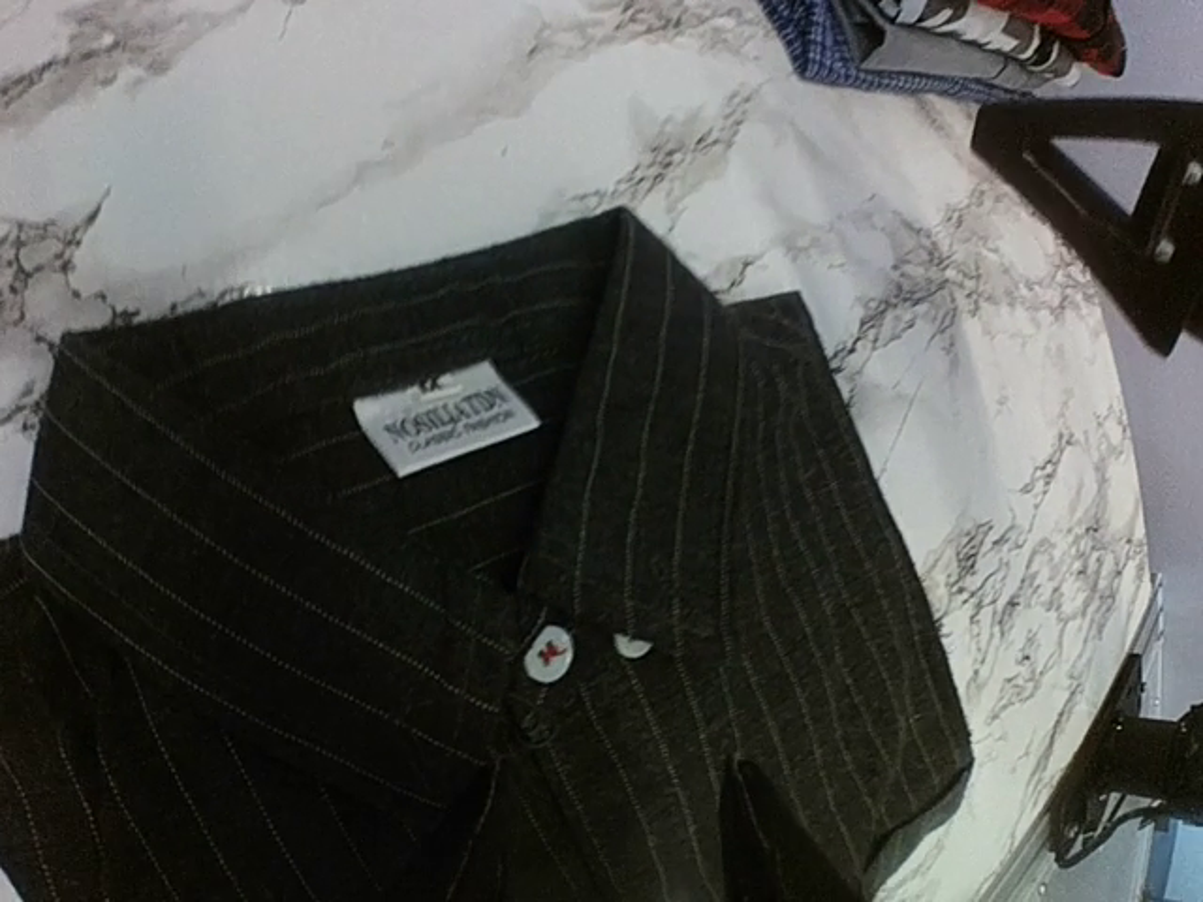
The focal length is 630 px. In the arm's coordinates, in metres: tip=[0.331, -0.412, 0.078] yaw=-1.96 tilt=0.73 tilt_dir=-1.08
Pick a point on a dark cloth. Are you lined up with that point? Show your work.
Dark cloth: pixel (809, 27)
Spot straight below the gripper: (548, 744)
Error right in the picture ≈ 0.128 m
Error up in the picture ≈ 0.256 m
Picture right, in the arm's axes = (cos(yaw), sin(yaw)) = (cos(-1.96), sin(-1.96)) = (-0.379, -0.925)
Picture up, in the arm's axes = (-sin(yaw), cos(yaw)) = (0.925, -0.379)
Move = error right × picture right + error up × picture up = 0.128 × (-0.379, -0.925) + 0.256 × (0.925, -0.379) = (0.188, -0.215) m
New position = tip + move = (0.331, -0.412) + (0.188, -0.215) = (0.519, -0.627) m
Distance to move = √(0.188² + (-0.215)²) = 0.286 m
Lined up (within 0.02 m)? 0.286 ≥ 0.02, so no
